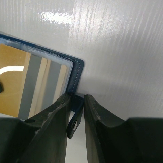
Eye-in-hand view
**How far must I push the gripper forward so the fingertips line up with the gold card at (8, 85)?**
approximately 1.5 cm

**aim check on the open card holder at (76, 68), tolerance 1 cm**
no

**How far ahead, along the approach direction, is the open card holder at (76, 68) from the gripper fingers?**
approximately 2.2 cm

